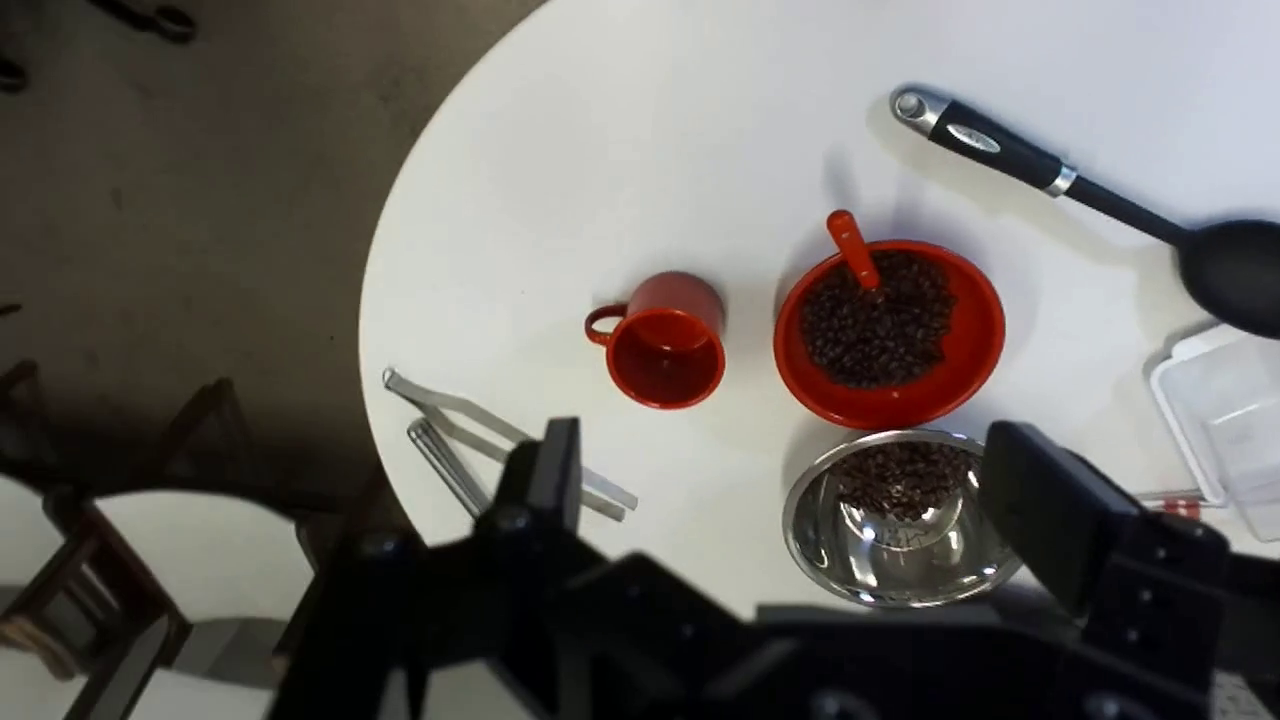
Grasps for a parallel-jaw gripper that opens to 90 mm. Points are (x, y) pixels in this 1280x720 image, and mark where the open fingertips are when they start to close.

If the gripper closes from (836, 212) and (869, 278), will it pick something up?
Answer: No

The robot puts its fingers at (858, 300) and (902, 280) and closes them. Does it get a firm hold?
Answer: No

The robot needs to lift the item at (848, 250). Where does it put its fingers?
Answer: [[828, 256], [880, 235]]

